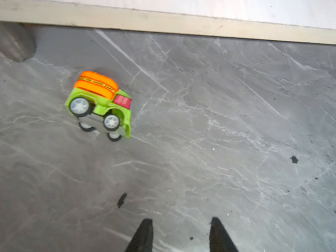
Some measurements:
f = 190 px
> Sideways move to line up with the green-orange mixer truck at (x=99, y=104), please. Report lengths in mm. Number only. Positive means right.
-56
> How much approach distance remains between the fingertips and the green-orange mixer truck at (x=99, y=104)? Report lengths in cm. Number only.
6.1
